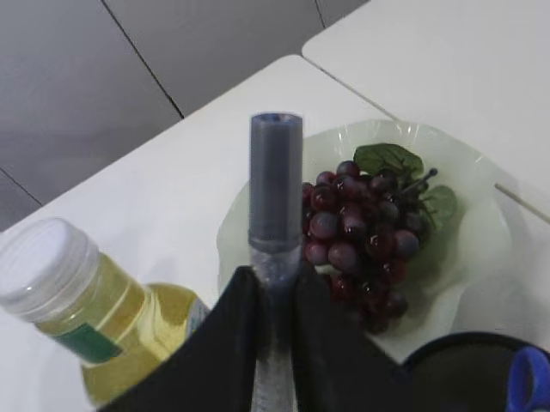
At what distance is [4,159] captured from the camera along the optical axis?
960mm

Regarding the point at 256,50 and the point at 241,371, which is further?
the point at 256,50

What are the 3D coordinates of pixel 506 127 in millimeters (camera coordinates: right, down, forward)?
(213, -58, 395)

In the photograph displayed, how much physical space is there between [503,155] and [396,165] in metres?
0.103

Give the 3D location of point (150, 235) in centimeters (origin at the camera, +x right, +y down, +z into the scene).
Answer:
(-14.6, 5.4, 49.1)

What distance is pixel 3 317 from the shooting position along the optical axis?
0.499m

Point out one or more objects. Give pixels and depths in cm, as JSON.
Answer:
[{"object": "bottle", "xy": [77, 291], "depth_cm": 17.4}, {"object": "pale green plate", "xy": [468, 257], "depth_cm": 29.5}, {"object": "silver glitter glue pen", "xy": [276, 175], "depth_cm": 9.6}]

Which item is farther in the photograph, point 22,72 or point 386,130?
point 22,72

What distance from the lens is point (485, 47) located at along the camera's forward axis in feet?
1.604

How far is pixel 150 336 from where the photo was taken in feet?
0.666

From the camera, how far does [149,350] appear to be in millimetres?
201

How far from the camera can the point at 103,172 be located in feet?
2.102

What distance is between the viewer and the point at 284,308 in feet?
0.353

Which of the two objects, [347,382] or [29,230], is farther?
[29,230]

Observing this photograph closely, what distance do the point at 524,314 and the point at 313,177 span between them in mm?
202

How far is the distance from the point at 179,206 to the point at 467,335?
384 mm

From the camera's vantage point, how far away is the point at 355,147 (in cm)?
39.2

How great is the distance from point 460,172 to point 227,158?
296mm
